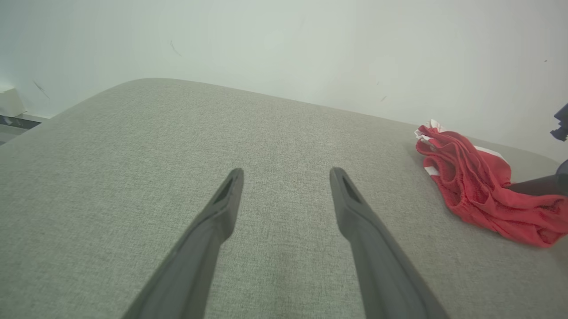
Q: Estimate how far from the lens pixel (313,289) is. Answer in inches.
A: Roughly 6.3 in.
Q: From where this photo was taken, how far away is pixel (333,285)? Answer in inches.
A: Roughly 6.4 in.
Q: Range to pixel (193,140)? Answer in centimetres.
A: Roughly 26.2 cm.
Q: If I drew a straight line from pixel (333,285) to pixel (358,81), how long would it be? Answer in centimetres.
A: Roughly 56.4 cm.
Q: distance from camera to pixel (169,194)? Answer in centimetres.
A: Roughly 19.8 cm.
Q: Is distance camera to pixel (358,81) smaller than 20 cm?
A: Nope.
